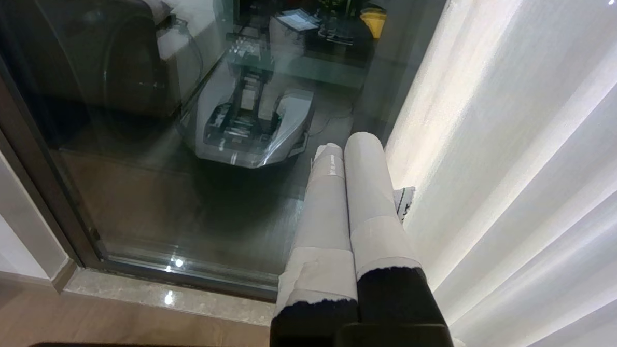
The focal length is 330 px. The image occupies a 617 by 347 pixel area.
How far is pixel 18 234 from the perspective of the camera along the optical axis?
0.90m

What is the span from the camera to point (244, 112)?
654mm

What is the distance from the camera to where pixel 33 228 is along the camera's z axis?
3.130 ft

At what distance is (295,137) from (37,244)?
0.87 m

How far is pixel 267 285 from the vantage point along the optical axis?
3.576 ft

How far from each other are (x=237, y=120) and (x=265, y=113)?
0.06m

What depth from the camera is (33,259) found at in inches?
38.70

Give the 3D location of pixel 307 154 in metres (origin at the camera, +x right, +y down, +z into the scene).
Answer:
(-0.003, -0.039, 0.707)

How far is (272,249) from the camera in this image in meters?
0.97

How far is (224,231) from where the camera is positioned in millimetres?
937

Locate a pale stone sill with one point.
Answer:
[191, 296]

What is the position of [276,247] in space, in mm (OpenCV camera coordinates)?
(-92, 212, 956)

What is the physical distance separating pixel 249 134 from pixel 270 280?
59.4 centimetres

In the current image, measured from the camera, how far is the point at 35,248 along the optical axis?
97.5cm
